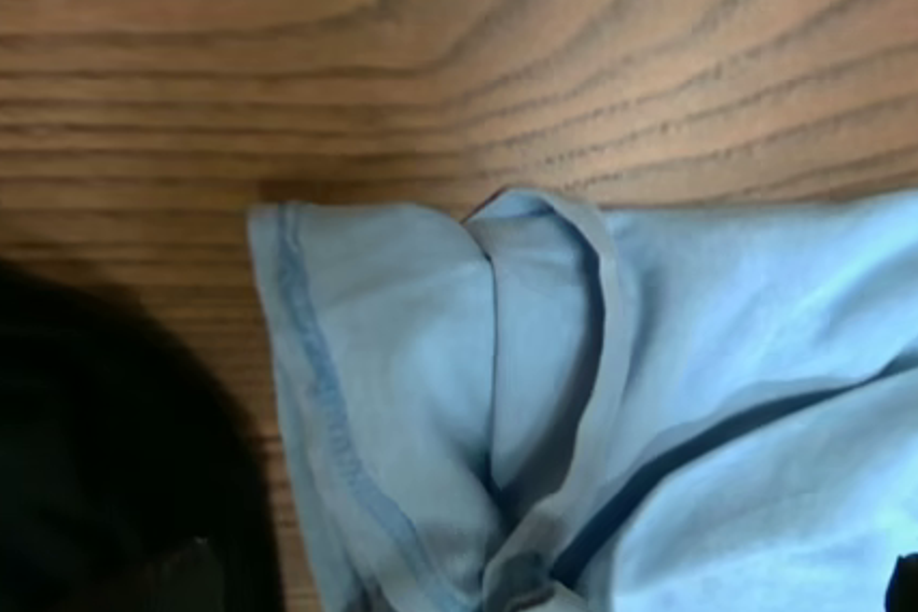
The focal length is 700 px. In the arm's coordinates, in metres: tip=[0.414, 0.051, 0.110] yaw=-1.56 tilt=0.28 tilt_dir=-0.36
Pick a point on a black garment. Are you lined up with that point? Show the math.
Black garment: pixel (67, 494)
Going straight down, the gripper lands at: (518, 399)
Error right in the image ≈ -0.120 m
Error up in the image ≈ -0.030 m
Image right, in the arm's axes = (cos(yaw), sin(yaw)) = (cos(-1.56), sin(-1.56)) = (0.011, -1.000)
Image up, in the arm's axes = (-sin(yaw), cos(yaw)) = (1.000, 0.011)
Move = error right × image right + error up × image up = -0.120 × (0.011, -1.000) + (-0.030) × (1.000, 0.011) = (-0.031, 0.120) m
Target = tip + move = (0.414, 0.051) + (-0.031, 0.120) = (0.383, 0.171) m
Distance to move = √((-0.031)² + 0.120²) = 0.124 m
Lined up (within 0.02 m)? 0.124 ≥ 0.02, so no
